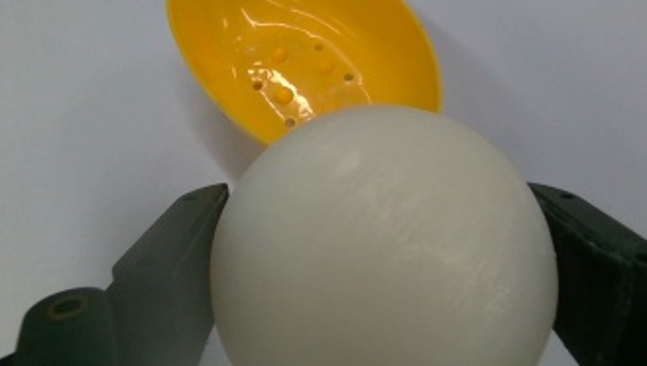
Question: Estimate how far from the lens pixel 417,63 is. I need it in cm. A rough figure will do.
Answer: Approximately 16 cm.

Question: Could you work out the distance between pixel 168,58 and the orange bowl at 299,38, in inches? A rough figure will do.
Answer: Approximately 3 in.

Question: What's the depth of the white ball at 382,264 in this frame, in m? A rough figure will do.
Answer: Approximately 0.07 m.

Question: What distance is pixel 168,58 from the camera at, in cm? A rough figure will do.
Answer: Approximately 22 cm.

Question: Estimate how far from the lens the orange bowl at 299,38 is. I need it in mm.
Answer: Approximately 183 mm.

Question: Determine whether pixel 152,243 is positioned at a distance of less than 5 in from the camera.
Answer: Yes.

